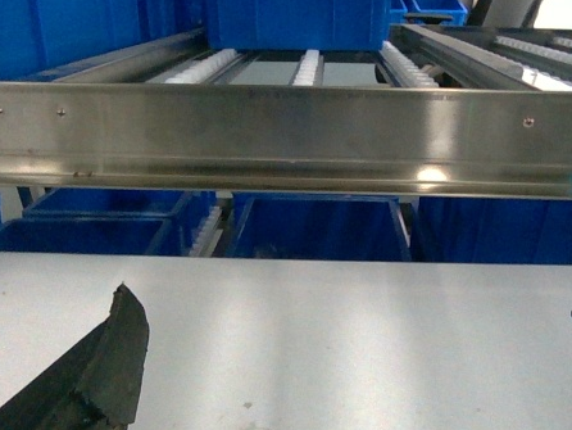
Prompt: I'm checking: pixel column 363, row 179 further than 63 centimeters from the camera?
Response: no

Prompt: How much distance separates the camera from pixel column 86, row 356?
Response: roughly 3.2 inches

